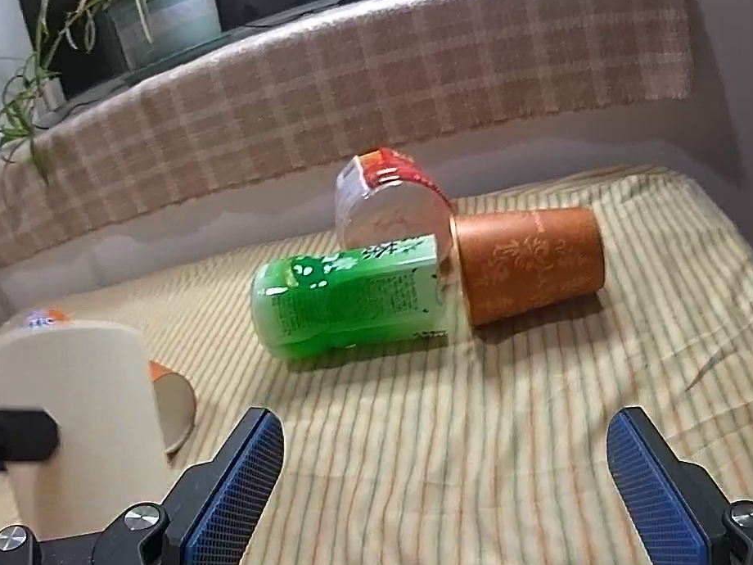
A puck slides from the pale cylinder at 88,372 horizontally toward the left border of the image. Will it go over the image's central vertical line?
no

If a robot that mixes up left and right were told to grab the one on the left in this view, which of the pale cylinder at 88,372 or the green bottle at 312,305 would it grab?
the green bottle

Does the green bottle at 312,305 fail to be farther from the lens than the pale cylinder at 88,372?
no

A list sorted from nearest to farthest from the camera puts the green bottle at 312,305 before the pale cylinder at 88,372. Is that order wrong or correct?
wrong

